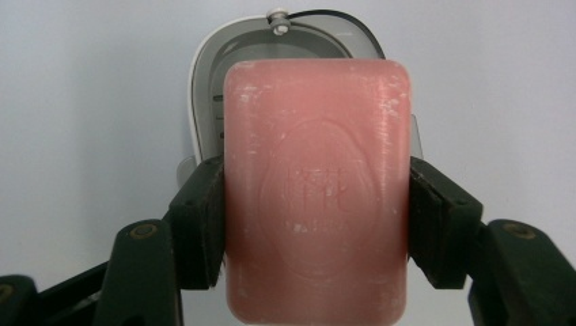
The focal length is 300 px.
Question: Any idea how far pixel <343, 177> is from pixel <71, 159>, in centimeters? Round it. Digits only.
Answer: 15

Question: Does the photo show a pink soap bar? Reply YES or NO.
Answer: YES

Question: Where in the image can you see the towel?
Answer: not in the image

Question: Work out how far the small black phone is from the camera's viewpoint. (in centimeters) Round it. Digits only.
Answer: no small black phone in this image

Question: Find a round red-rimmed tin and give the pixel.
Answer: not visible

